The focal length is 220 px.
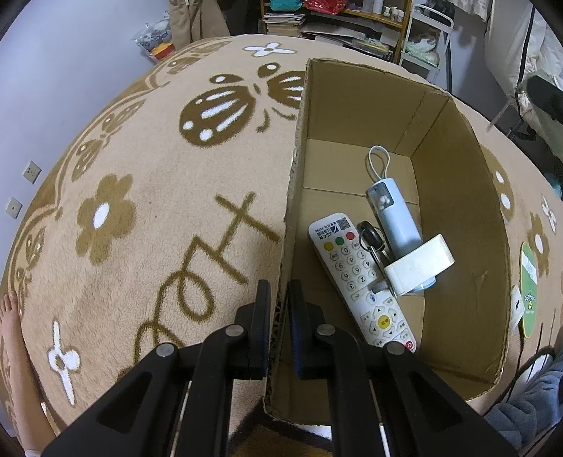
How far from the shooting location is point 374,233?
0.182m

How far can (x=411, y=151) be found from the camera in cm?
22.5

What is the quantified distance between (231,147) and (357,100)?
0.146 meters

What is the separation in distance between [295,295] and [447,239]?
15.4 centimetres

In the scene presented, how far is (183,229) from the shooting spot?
0.678ft

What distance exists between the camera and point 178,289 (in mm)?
186

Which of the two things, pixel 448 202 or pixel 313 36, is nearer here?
pixel 448 202

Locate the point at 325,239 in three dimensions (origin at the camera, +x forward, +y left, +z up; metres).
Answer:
(0.182, -0.036, -0.009)

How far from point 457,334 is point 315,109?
239mm

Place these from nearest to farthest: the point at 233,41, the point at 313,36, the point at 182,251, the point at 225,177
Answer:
the point at 182,251
the point at 225,177
the point at 233,41
the point at 313,36

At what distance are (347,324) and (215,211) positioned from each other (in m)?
0.160

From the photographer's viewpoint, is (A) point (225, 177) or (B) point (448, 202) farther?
(A) point (225, 177)

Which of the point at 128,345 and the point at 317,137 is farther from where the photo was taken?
the point at 317,137

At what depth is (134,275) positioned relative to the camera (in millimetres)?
188

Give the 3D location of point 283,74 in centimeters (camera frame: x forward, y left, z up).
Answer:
(29.7, -0.4, 24.5)

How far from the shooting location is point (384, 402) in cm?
5.3

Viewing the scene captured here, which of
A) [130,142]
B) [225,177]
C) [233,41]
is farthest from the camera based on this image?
[233,41]

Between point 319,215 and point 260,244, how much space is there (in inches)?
2.40

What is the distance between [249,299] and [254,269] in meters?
0.027

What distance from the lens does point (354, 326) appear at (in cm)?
17.0

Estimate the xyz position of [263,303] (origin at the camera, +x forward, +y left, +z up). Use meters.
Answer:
(0.096, 0.008, -0.033)

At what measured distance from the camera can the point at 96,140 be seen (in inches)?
11.05

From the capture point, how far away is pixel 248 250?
0.653 feet
